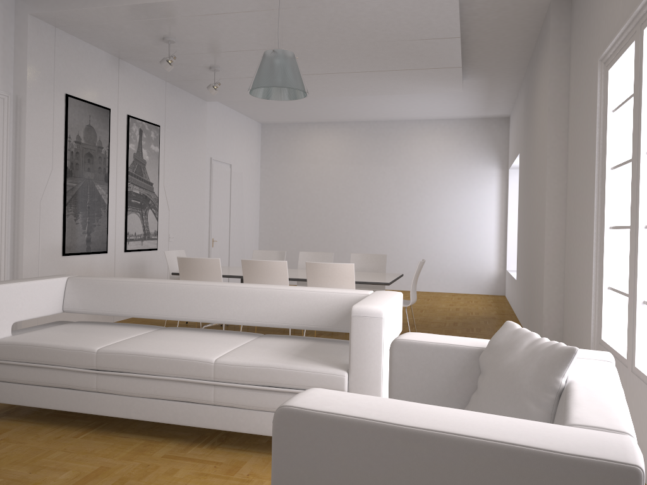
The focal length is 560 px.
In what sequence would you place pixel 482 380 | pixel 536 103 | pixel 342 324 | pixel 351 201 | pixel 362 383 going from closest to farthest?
1. pixel 482 380
2. pixel 362 383
3. pixel 342 324
4. pixel 536 103
5. pixel 351 201

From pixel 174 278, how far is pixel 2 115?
8.14 ft

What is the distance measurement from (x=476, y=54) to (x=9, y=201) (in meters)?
5.66

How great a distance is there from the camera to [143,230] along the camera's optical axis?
300 inches

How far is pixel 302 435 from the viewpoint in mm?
1293

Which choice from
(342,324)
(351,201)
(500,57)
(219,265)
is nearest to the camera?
(342,324)

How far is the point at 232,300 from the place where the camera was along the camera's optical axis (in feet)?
12.3

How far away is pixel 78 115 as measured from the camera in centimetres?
632

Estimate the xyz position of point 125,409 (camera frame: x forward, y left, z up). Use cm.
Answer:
(323, 114, -103)

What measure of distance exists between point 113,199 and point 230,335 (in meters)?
4.01

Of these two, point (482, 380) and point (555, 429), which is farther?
point (482, 380)

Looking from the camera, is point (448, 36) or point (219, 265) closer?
point (219, 265)

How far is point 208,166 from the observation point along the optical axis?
9879 millimetres

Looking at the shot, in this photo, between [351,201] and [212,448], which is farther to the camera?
[351,201]

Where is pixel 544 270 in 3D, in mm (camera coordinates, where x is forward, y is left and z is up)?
(5419, -2142, -386)

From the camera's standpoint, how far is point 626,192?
3.48 m

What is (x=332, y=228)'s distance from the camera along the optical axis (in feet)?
39.0

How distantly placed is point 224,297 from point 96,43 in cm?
424

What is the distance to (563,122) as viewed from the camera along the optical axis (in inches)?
212

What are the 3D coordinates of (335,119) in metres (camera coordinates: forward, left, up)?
(11.55, -0.25, 2.30)

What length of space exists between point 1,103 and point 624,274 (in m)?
5.63

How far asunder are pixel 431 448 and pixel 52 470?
2416 mm

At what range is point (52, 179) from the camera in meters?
5.97
